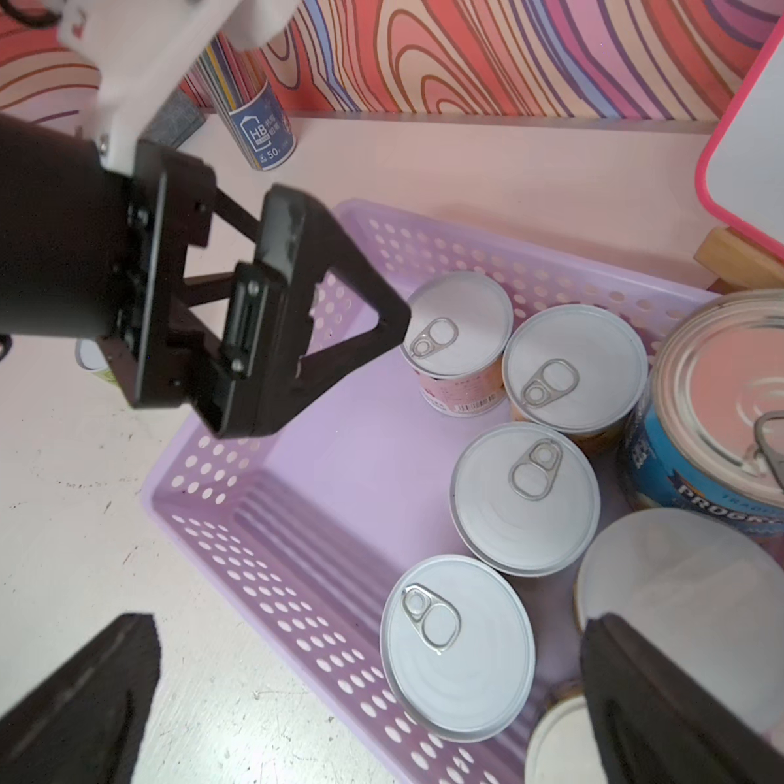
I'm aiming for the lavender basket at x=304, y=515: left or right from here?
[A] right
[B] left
[B]

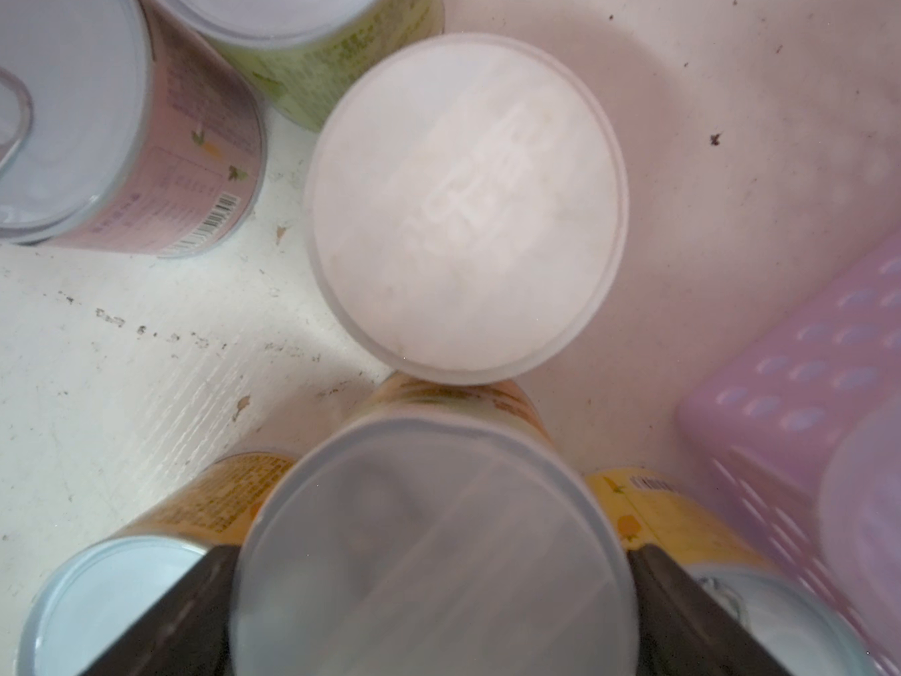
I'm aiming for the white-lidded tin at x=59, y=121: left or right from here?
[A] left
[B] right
[A]

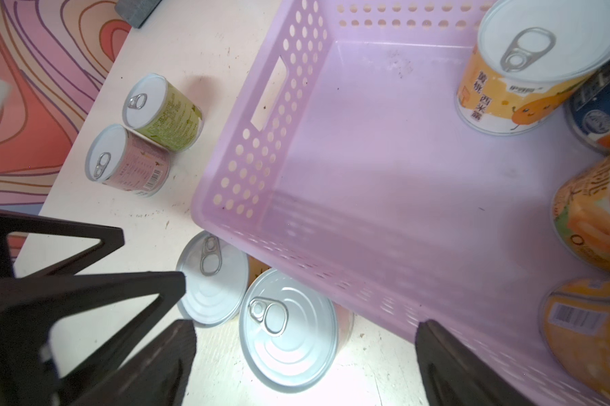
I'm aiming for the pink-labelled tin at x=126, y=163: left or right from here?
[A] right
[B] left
[B]

